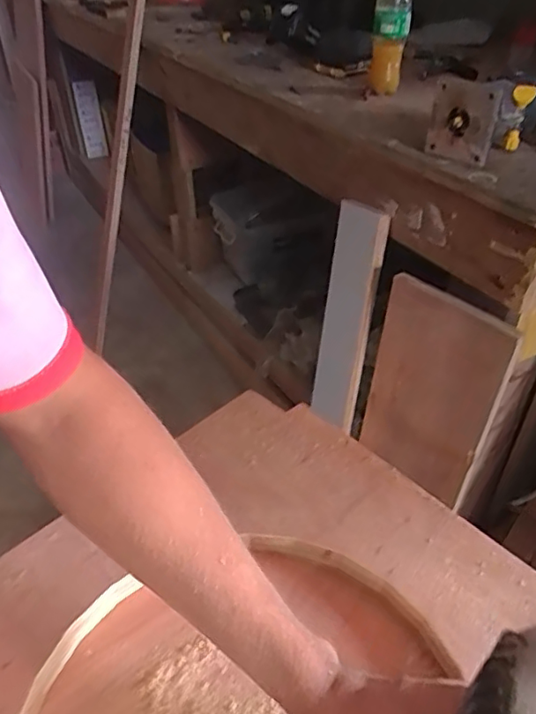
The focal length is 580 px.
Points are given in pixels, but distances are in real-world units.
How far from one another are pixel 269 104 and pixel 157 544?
0.84 metres

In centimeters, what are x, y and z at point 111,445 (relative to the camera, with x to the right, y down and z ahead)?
(-9.3, 5.3, 34.7)

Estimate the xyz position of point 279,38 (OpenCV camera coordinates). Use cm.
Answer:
(2.3, -64.7, 119.5)

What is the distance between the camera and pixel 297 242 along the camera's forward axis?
143.2cm

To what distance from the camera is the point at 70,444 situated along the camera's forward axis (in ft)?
1.14

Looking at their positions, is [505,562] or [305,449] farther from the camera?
[305,449]

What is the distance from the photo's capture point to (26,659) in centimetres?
38.4

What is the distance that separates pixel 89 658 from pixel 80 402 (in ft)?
0.63

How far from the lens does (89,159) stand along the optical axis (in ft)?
7.85

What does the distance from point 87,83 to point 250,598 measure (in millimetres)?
2336

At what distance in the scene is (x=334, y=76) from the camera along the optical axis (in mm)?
1035

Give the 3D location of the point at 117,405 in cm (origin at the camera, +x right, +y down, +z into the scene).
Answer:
(-9.3, 3.0, 35.9)

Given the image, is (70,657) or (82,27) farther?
(82,27)

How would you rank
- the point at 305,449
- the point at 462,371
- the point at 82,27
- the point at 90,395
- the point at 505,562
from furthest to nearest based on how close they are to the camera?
the point at 82,27 → the point at 462,371 → the point at 305,449 → the point at 505,562 → the point at 90,395

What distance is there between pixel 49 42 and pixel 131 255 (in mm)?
887

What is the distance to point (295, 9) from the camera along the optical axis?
1101mm

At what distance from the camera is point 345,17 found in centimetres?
102.7

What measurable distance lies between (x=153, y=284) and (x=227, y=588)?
5.973ft

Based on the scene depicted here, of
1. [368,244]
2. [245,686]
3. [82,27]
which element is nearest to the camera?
[245,686]

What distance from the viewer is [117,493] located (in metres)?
0.34

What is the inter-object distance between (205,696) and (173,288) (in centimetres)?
151.0

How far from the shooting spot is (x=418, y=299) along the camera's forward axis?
2.586 feet

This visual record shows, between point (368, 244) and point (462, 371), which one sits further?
point (368, 244)
